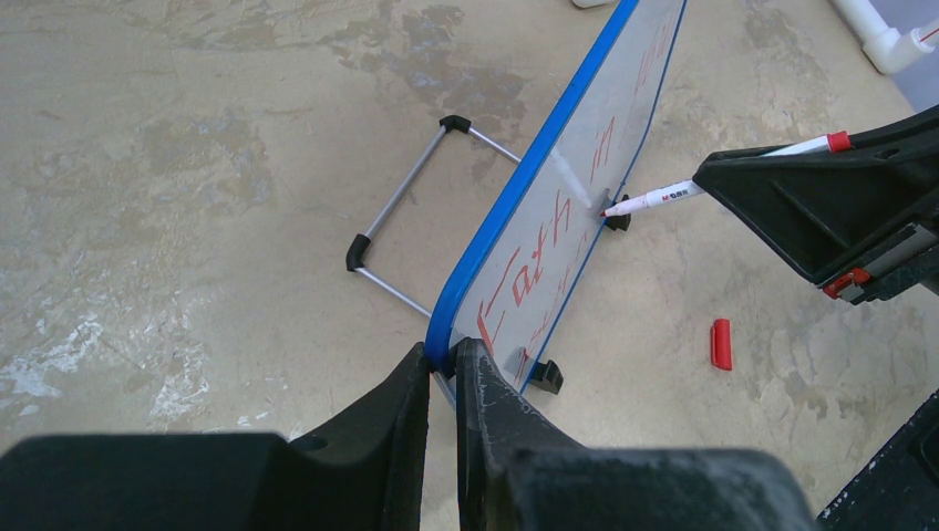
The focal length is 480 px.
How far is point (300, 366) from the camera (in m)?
0.301
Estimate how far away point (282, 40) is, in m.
0.366
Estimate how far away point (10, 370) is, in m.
0.260
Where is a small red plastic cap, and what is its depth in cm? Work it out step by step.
Pixel: (722, 358)
Endpoints: (721, 319), (721, 368)
Size in pixels = 368 - 319 = 49 px
Real size: about 4.1 cm
Depth = focal length * real size / size in pixels = 480 * 4.1 / 49 = 40.2 cm
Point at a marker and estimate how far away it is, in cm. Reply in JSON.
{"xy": [833, 143], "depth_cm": 22.2}
